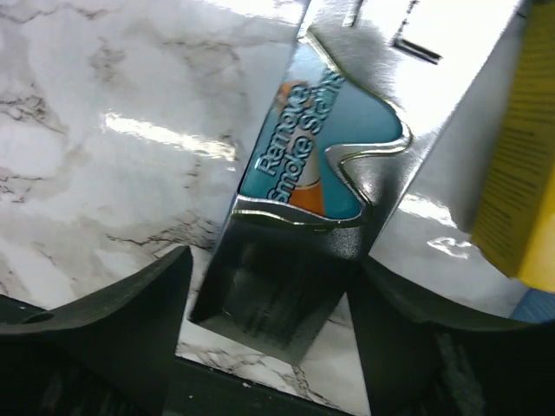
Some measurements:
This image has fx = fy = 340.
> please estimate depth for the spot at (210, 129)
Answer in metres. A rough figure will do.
Roughly 0.14 metres.
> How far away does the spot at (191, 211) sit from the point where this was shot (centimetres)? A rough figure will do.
The camera is 16 centimetres from the spot at (191, 211).
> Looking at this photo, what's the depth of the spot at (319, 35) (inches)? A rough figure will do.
It's about 4 inches away.
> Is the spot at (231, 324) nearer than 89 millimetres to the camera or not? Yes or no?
no
